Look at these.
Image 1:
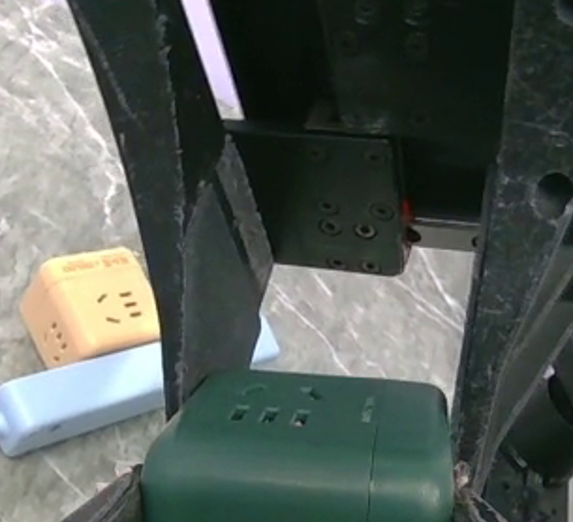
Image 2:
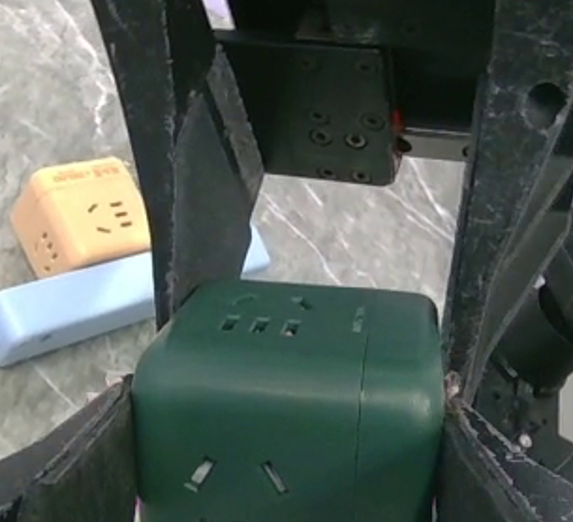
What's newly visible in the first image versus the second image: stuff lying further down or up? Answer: up
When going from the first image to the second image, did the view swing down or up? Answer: down
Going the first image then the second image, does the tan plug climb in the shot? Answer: yes
